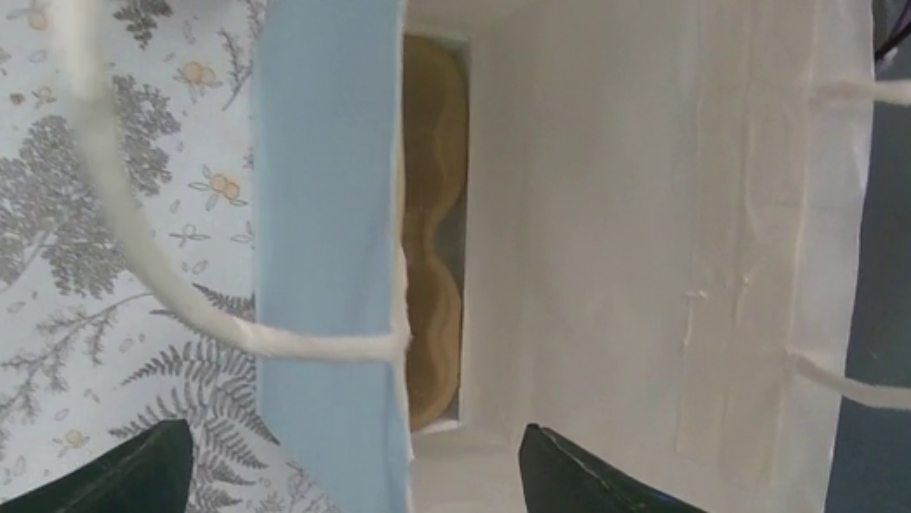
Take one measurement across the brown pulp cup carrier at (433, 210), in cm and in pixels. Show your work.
True size ~ 21.0 cm
Endpoints: (433, 42), (433, 419)
Apparent size = 419 - 42 = 377 px
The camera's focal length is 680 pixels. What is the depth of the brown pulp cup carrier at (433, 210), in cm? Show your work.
Depth = focal length * true size / apparent size = 680 * 21.0 / 377 = 37.9 cm
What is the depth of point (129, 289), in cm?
37.7
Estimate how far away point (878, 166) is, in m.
0.529
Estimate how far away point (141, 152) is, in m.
0.370
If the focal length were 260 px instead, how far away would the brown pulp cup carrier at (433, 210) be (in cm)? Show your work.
Depth = focal length * true size / apparent size = 260 * 21.0 / 377 = 14.5 cm
